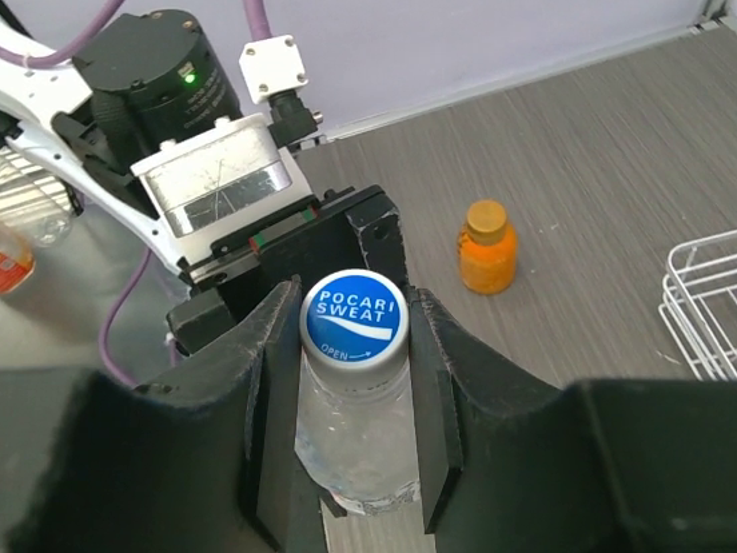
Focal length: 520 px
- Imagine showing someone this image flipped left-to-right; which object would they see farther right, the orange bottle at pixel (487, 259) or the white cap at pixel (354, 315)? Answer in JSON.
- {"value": "the white cap"}
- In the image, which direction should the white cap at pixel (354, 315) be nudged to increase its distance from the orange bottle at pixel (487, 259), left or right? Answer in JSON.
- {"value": "left"}
